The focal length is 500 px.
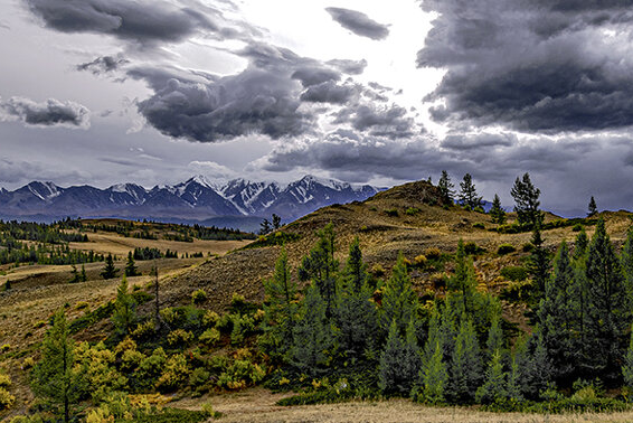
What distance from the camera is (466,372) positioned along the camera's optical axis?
117ft

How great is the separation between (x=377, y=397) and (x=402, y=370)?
288 cm

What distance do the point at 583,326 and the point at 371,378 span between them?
749 inches

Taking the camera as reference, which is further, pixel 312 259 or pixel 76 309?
pixel 76 309

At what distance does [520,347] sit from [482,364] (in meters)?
3.32

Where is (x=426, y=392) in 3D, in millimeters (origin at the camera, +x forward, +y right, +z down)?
(36786, 8606, 13721)

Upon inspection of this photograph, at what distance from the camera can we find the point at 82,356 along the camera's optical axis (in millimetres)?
48457

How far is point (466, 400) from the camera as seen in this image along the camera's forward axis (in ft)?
118

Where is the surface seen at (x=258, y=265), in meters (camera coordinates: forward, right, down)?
(77.30, -6.87, 8.24)

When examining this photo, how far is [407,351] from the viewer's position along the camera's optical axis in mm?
40946

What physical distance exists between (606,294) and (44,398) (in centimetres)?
4400

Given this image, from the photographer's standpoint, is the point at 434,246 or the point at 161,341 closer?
the point at 161,341

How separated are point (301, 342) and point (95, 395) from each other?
16457 mm

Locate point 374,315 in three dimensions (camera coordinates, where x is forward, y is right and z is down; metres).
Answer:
(51.17, 6.50, 10.77)

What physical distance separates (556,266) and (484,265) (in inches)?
999

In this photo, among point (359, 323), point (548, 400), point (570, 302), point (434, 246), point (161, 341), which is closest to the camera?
point (548, 400)

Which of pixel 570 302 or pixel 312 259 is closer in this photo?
pixel 570 302

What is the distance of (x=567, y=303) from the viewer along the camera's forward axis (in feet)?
130

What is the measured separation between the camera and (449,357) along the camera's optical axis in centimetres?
3776

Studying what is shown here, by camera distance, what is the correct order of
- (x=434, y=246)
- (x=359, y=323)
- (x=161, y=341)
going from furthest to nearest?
(x=434, y=246) > (x=161, y=341) > (x=359, y=323)

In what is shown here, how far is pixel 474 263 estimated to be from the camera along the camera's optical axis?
227 feet

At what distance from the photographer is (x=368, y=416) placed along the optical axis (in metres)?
31.0

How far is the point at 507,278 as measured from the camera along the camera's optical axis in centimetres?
6097
